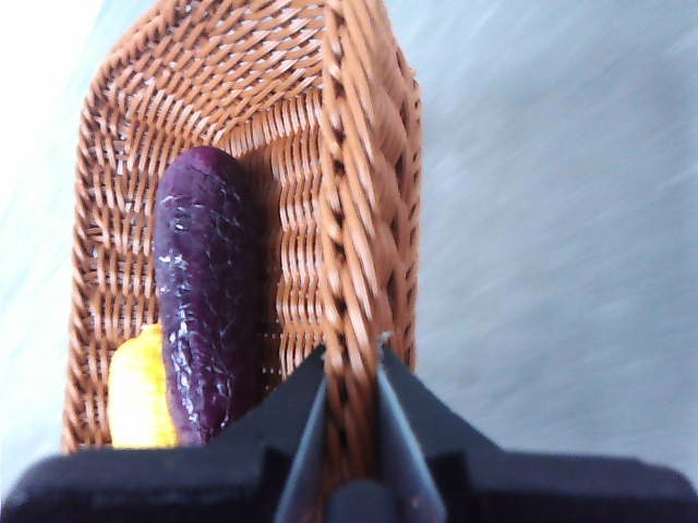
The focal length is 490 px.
Query: I need the actual distance from the yellow corn cob seen at (140,393) to point (397,424), not the on-screen one. A rough figure will do.
Result: 151 mm
Query: I need the actual distance from point (641,417) to the purple eggplant seen at (208,295), not the on-screen one. A rough figure will do.
Result: 240 mm
Query: I need the actual distance from point (446,295) to point (353,159), not the on-screen one. A rough figure will do.
Result: 244 mm
Query: I need the actual distance from point (104,171) to point (261,240), not the on-screen one. A rough figure will do.
Result: 97 mm
Query: How far from the camera would you say point (446,295) is? A rough figure will do.
Result: 351 mm
